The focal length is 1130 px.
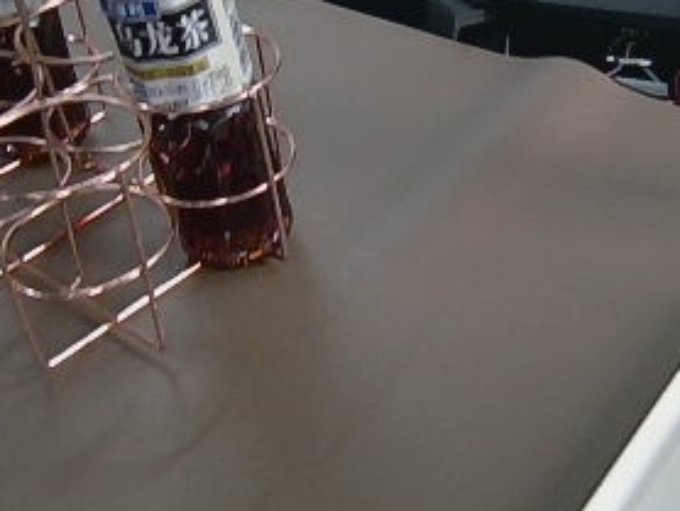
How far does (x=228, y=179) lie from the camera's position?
23.56 inches

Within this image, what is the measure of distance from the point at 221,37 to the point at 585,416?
0.25 m

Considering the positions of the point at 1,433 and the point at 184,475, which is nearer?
the point at 184,475

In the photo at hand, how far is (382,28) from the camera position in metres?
0.84

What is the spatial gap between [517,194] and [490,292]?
3.47 inches

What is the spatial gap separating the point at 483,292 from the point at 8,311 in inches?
10.17

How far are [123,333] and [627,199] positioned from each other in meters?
0.29

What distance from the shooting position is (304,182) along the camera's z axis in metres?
0.70

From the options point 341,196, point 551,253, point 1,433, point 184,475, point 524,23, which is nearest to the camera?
point 184,475

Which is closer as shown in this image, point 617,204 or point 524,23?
point 617,204

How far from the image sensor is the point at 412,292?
0.61 m

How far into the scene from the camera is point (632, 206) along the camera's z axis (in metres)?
0.64

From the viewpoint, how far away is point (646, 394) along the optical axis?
1.746 ft

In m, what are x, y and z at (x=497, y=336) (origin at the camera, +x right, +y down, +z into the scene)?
(0.081, 0.041, 0.575)

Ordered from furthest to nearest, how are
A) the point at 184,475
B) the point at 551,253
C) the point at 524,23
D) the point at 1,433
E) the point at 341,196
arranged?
the point at 524,23
the point at 341,196
the point at 551,253
the point at 1,433
the point at 184,475

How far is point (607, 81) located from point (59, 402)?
40.4 centimetres

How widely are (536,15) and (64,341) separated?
0.41m

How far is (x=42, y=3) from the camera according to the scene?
0.67m

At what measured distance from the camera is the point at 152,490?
52.4 centimetres

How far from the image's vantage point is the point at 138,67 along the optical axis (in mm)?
549

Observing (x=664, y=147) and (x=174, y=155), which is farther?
(x=664, y=147)

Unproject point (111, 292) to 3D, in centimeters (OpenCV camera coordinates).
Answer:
(-12.6, 2.0, 63.6)

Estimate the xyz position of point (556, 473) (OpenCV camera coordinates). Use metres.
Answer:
(0.097, 0.097, 0.503)
